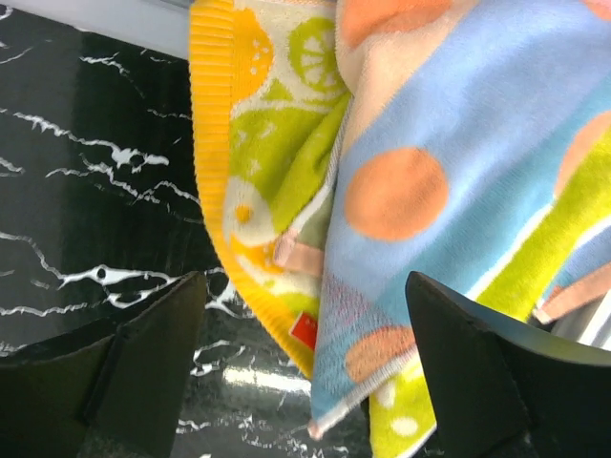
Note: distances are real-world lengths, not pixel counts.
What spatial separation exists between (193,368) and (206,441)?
6.1 cm

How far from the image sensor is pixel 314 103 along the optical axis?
0.172m

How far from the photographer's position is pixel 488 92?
0.495 ft

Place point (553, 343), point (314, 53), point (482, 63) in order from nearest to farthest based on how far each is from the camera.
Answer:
point (553, 343) → point (482, 63) → point (314, 53)

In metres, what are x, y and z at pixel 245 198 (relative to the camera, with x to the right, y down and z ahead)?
(-0.029, -0.016, 0.173)

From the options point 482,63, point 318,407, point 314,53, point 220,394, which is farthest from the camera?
point 220,394

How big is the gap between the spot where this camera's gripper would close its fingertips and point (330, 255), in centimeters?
3.3

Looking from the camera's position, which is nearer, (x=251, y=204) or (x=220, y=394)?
(x=251, y=204)

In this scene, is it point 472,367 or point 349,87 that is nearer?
point 472,367

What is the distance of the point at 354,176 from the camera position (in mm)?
160

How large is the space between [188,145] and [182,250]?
0.184 feet

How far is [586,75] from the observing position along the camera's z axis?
157 millimetres

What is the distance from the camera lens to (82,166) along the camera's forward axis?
0.593 ft

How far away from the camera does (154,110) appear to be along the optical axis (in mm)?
175

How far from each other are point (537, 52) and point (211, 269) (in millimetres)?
183

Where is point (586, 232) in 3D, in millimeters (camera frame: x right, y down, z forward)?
(145, 0, 193)

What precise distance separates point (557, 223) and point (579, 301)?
8.9 cm

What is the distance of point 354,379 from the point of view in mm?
196

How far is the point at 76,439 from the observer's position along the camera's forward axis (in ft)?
0.228

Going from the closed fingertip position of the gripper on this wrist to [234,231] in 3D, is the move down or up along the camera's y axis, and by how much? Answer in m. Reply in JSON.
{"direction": "up", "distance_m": 0.020}

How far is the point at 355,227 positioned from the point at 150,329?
0.322 ft

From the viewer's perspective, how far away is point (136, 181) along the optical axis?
186 mm

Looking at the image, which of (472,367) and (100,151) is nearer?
(472,367)

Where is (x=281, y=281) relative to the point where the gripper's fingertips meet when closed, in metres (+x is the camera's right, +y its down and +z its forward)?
(-0.013, 0.006, 0.046)

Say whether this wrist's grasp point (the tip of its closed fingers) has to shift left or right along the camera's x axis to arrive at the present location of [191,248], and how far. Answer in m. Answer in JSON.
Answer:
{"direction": "left", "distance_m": 0.062}

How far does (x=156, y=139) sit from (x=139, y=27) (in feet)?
0.160

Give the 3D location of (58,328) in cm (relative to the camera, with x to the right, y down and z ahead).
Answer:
(-14.3, 5.5, 21.1)
